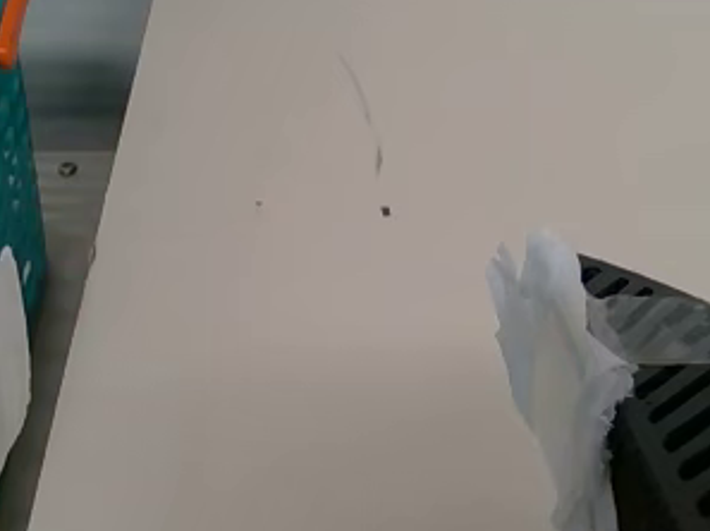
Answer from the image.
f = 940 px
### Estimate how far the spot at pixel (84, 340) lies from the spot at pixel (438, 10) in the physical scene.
29.1 centimetres

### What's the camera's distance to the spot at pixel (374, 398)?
36.2 centimetres

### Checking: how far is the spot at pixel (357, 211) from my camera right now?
43.1 centimetres

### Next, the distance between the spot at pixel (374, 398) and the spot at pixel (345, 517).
5.2 centimetres

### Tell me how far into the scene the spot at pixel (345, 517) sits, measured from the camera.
32.8 centimetres

